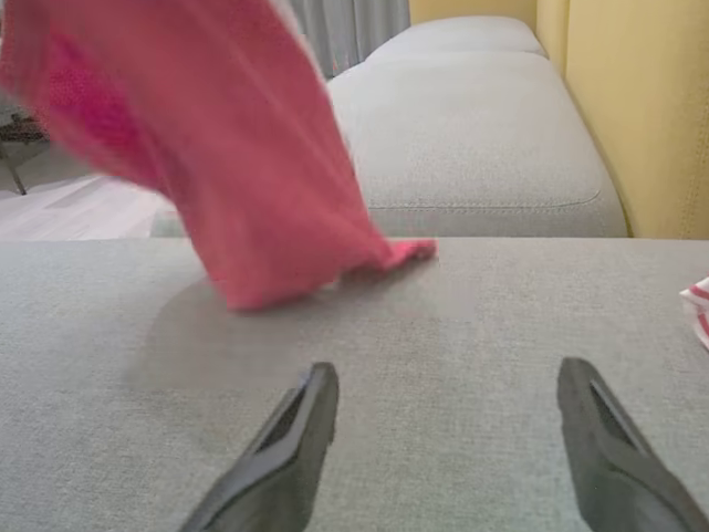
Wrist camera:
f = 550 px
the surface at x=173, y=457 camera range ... 22.4 centimetres
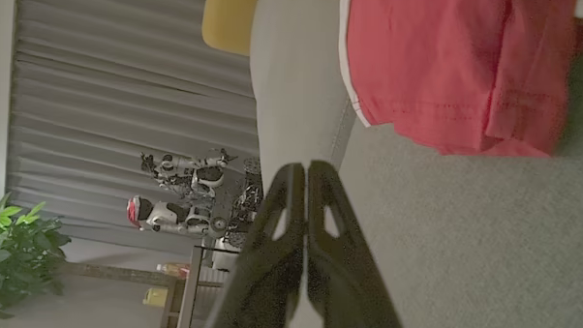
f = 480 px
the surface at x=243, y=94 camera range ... 392.4 centimetres
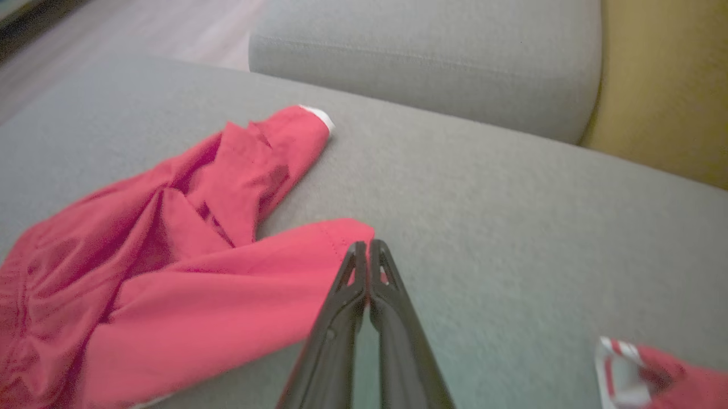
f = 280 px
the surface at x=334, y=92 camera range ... 31.1 centimetres
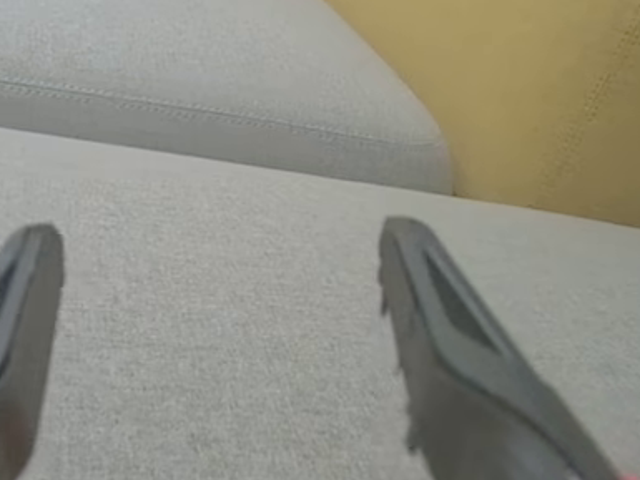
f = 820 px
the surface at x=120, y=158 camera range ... 43.9 centimetres
